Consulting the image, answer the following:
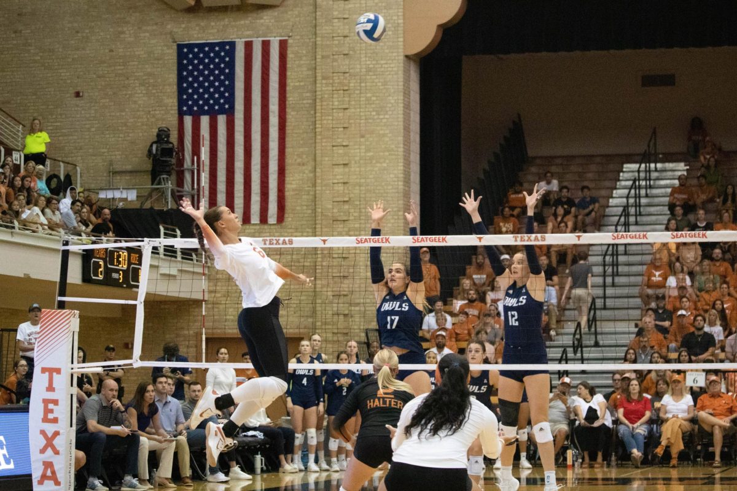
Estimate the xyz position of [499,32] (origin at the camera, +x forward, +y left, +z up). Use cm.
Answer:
(2212, -278, 451)

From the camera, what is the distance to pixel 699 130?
2762 centimetres

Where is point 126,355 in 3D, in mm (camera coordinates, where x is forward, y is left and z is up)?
(22672, 5260, -2393)

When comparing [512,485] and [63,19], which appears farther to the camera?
[63,19]

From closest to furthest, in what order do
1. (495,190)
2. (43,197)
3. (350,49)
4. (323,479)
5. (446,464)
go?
1. (446,464)
2. (323,479)
3. (43,197)
4. (350,49)
5. (495,190)

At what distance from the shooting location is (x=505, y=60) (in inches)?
1139

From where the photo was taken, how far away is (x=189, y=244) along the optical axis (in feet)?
38.5

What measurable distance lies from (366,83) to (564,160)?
27.7 feet

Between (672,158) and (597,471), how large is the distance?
1441 centimetres

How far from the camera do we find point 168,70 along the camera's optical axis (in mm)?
22922

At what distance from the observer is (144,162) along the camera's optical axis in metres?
22.8

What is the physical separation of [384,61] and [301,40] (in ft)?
6.47

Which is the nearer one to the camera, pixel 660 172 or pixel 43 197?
pixel 43 197

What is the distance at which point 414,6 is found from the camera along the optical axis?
2169cm

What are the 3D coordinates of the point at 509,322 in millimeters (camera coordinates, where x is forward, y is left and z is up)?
(10211, -1378, -754)

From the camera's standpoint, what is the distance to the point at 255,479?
14.5 metres

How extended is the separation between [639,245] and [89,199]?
11.9 metres

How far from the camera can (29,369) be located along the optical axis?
14.5 meters

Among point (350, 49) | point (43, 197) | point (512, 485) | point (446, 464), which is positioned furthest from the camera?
point (350, 49)

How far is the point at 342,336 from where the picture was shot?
21.2 m

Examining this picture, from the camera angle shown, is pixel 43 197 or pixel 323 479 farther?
pixel 43 197

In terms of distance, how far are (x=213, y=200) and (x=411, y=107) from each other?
4.67 m

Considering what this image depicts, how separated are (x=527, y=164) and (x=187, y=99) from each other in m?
10.00
